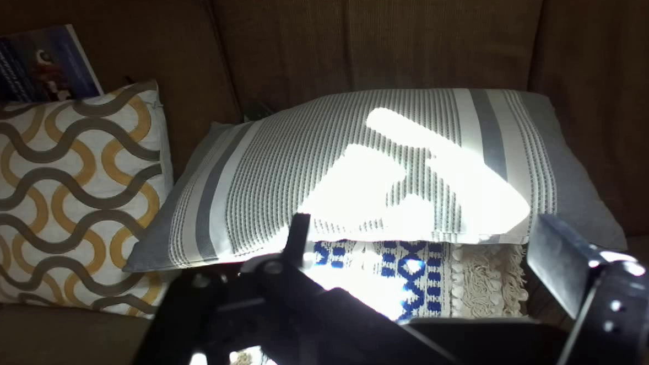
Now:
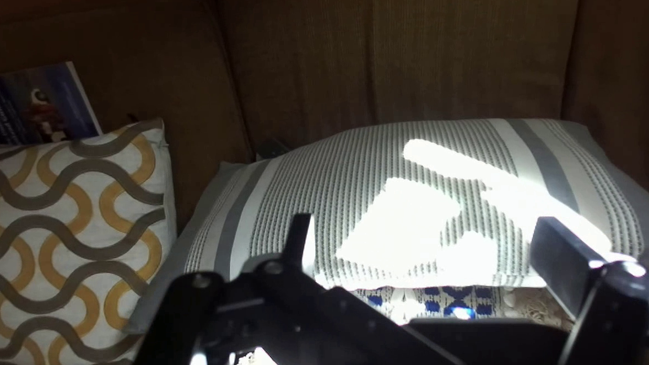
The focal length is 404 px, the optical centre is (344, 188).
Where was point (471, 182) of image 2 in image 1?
[419, 150]
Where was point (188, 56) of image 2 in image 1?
[178, 21]
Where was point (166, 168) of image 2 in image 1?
[161, 127]
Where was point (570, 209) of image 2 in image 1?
[499, 177]
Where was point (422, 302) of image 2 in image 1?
[380, 254]
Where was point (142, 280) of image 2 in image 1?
[142, 227]
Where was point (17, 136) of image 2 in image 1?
[26, 94]
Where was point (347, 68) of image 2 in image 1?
[325, 35]
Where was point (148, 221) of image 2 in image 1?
[146, 175]
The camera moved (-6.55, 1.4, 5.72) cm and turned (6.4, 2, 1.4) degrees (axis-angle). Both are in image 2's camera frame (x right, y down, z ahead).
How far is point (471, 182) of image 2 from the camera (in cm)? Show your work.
Match in image 1: (419, 150)
Lens distortion: small
Without the rotation = (419, 150) rotated by (-6.4, -2, -1.4) degrees = (404, 194)
Disparity in x = 404 − 471 = -67 px
Pixels from centre = 404 − 344 = 60 px
Depth = (focal length × move right − pixels from centre × move ahead) / disparity = (404 × (-6.55) − 60 × 5.72) / (-67) = (-2646.2 − 343.2) / (-67) = -2989.4 / (-67) = 44.6 cm
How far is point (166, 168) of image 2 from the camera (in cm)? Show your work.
Match in image 1: (161, 127)
Lens distortion: small
Without the rotation = (161, 127) rotated by (-6.4, -2, -1.4) degrees = (145, 177)
Disparity in x = 145 − 166 = -21 px
Pixels from centre = 145 − 344 = -199 px
Depth = (focal length × move right − pixels from centre × move ahead) / disparity = (404 × (-6.55) − (-199) × 5.72) / (-21) = (-2646.2 − (-1138.28)) / (-21) = -1507.92 / (-21) = 71.8 cm
